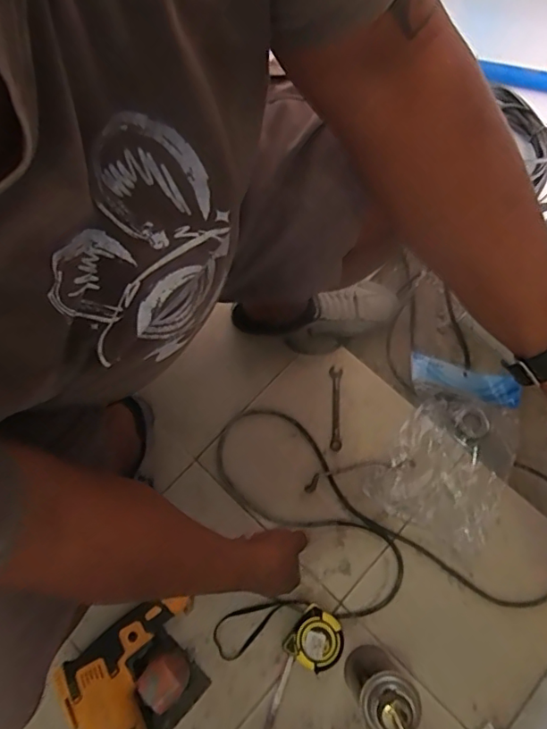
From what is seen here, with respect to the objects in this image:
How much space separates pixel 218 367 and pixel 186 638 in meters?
0.41

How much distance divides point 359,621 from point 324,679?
9.0cm

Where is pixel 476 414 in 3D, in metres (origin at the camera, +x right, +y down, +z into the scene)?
(0.334, 0.083, 0.848)

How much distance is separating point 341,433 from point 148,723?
0.48 metres

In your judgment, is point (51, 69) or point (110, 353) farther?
point (110, 353)

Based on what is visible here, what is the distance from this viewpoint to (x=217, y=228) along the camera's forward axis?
1.090 feet

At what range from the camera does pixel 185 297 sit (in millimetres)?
373

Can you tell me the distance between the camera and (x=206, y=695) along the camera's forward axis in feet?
2.33

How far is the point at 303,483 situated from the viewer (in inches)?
31.02

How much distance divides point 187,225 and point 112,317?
77mm

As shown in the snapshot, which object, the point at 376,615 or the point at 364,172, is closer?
the point at 364,172

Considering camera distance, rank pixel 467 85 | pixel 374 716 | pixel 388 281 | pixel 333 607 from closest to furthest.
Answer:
pixel 467 85
pixel 374 716
pixel 333 607
pixel 388 281

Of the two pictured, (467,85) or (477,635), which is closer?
(467,85)

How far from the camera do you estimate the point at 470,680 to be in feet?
2.33

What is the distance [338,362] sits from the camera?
2.773 ft

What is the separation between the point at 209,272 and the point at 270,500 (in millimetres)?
491

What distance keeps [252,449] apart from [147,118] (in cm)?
60.6

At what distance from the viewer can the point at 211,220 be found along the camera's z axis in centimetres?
32.7

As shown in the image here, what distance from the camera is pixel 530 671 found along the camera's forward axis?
27.99 inches

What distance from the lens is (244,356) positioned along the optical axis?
86.1 centimetres

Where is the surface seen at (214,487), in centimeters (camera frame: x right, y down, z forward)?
(-9.2, 19.0, 79.7)

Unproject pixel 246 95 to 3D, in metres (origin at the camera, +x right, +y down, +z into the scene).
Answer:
(-0.016, -0.161, 0.308)

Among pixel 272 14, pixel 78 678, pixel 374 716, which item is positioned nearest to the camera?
pixel 272 14
